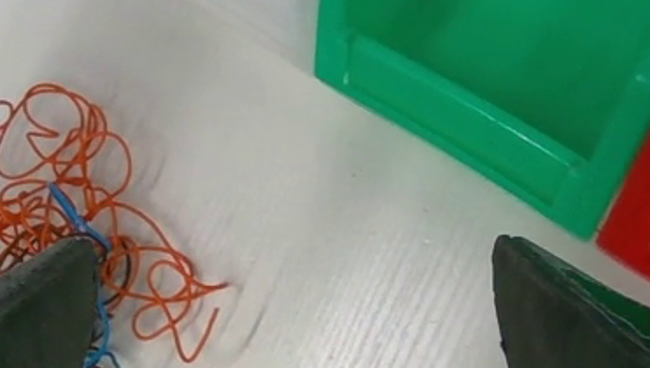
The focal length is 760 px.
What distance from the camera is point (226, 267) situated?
32.7 centimetres

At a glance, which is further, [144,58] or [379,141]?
[144,58]

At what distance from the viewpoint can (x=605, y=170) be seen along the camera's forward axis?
0.229 metres

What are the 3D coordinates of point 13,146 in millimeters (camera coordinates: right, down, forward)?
(-163, -20, 389)

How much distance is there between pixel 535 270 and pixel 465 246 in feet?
0.555

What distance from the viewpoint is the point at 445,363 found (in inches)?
11.25

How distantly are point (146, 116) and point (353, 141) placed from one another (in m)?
0.107

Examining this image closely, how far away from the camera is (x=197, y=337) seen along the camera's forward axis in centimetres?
32.5

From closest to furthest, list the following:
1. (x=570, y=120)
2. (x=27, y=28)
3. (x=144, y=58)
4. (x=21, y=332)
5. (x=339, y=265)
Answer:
1. (x=21, y=332)
2. (x=570, y=120)
3. (x=339, y=265)
4. (x=144, y=58)
5. (x=27, y=28)

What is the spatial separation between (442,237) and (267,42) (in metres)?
0.122

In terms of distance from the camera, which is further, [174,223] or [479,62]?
[174,223]

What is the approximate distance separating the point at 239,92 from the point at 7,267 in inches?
5.72

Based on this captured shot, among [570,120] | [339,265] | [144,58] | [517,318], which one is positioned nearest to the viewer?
[517,318]

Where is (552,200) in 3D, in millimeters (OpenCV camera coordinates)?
(74, 5, 250)

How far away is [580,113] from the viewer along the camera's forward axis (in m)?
0.285

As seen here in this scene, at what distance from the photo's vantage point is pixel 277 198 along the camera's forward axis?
32.6 centimetres

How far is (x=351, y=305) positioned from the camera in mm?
303

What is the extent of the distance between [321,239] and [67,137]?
0.483 feet

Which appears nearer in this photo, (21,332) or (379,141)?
(21,332)

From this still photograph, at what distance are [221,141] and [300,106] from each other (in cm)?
4.0

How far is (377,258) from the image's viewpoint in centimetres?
30.4

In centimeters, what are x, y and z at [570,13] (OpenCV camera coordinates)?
(9.5, -6.6, 29.5)

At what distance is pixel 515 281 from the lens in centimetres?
13.5
